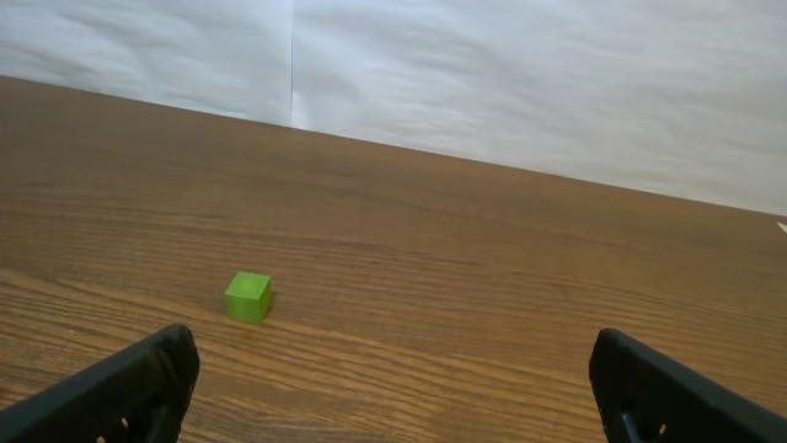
**What's the lateral misalignment of the green cube relative to the jaws (cm)? Reply in plain English.**
For the green cube: 11.2 centimetres to the left.

**Along the viewing direction, how far away is the green cube (cm)? Reply in plain English.**
Roughly 30.4 centimetres.

